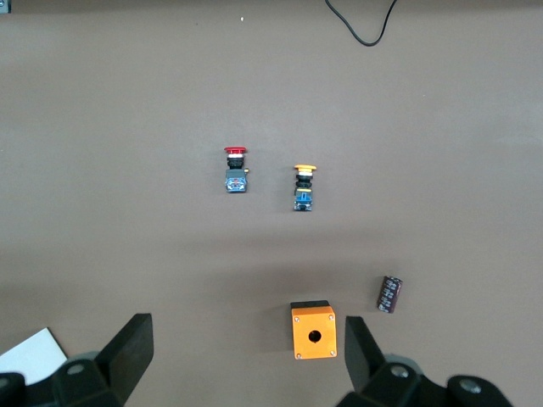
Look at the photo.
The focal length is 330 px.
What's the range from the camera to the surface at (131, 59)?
Roughly 57.4 centimetres
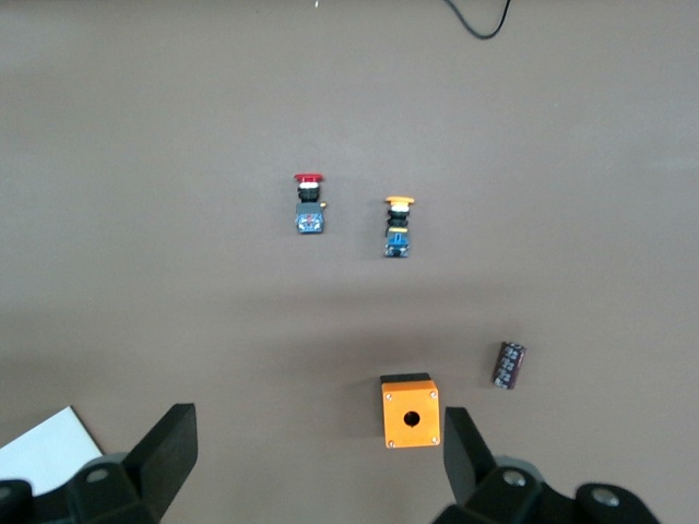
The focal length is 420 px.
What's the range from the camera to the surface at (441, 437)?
Roughly 61.5 centimetres
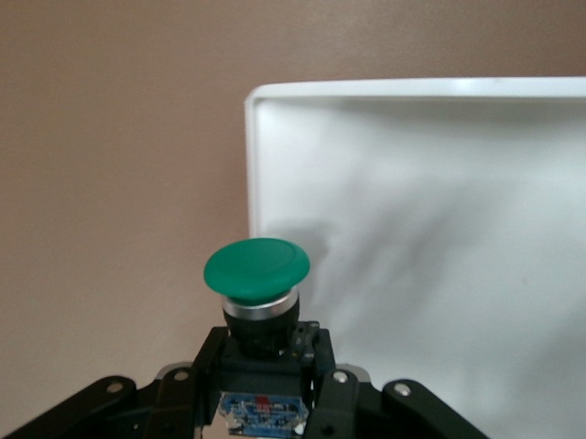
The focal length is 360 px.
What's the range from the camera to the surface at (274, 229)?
Roughly 18.0 centimetres
